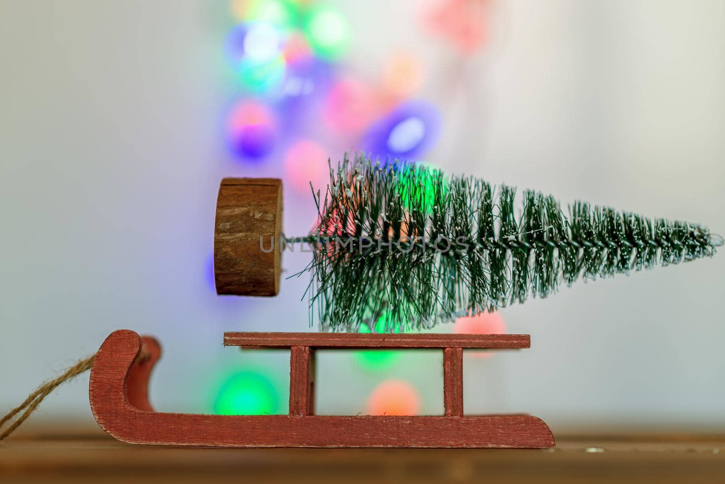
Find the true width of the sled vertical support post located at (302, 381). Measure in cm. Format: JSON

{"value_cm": 0.6}

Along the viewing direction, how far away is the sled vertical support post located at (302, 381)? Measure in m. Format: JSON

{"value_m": 0.197}

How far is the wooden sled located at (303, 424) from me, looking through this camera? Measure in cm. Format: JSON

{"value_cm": 19.1}

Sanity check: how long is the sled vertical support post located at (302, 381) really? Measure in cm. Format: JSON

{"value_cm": 1.8}

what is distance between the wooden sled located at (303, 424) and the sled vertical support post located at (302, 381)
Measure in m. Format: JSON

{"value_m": 0.011}

